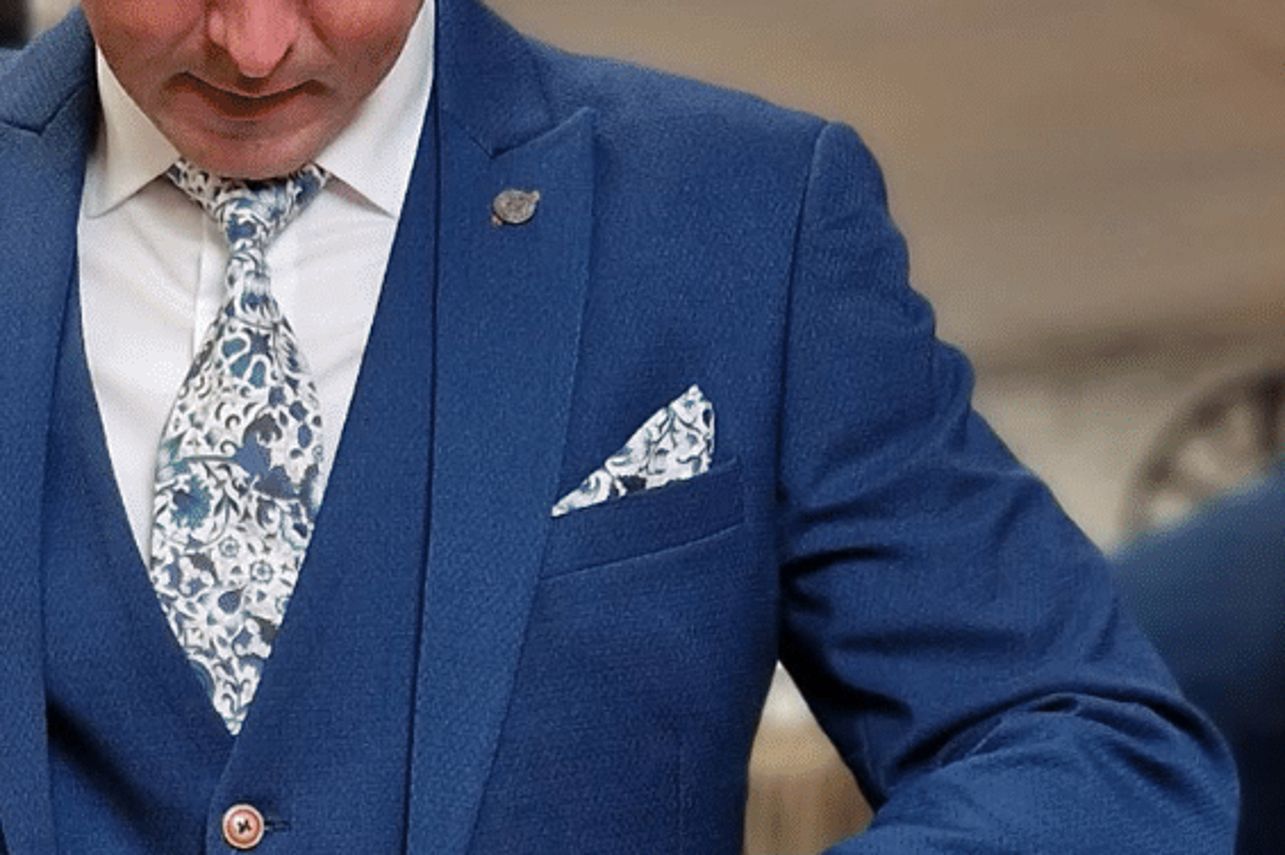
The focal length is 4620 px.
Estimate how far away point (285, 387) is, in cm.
189.3
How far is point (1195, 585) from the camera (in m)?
3.214
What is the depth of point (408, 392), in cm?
188.6
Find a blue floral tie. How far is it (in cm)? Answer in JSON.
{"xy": [237, 453], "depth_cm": 188.4}
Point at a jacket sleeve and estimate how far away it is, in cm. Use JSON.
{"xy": [944, 760], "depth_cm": 188.4}
